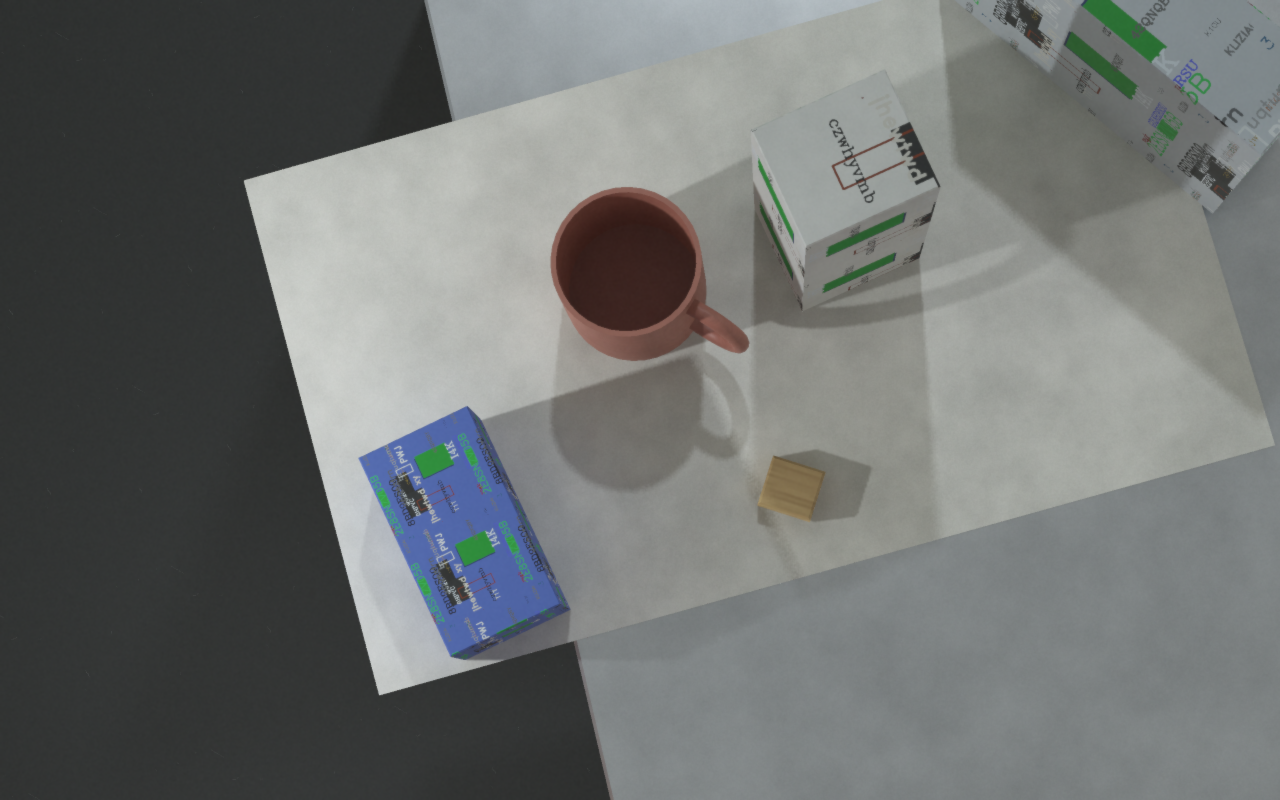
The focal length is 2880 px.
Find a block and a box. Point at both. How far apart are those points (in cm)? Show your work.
Block: at (791, 488), depth: about 165.2 cm
Box: at (464, 534), depth: about 159.6 cm
Difference in the image plane: about 18.5 cm
Depth difference = 165.2 - 159.6 = 5.6 cm
Straight-line distance = sqrt(difference in the image plane^2 + depth difference^2) = sqrt(18.5^2 + 5.6^2) = 19.3 cm
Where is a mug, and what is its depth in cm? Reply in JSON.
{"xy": [635, 277], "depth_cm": 168.1}
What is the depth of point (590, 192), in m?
1.69
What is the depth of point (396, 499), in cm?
160.0
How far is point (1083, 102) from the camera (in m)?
1.68
